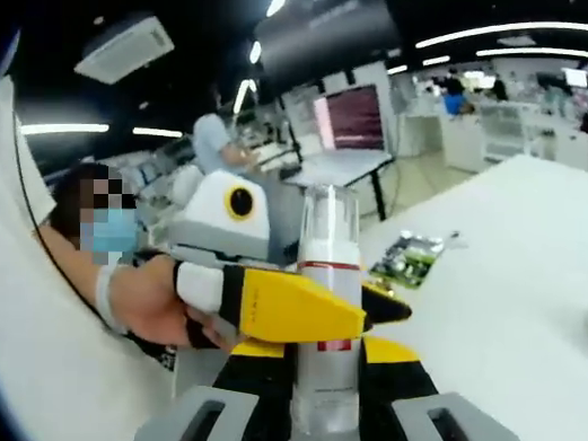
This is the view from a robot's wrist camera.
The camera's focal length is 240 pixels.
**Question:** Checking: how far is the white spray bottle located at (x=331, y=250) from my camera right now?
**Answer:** 100 millimetres

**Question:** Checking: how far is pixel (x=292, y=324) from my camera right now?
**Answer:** 80 millimetres

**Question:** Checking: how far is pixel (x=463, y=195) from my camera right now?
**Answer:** 585 millimetres

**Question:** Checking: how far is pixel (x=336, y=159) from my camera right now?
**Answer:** 786 millimetres

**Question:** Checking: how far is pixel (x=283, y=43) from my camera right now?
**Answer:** 693 millimetres

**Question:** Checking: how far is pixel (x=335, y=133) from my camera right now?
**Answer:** 831 millimetres

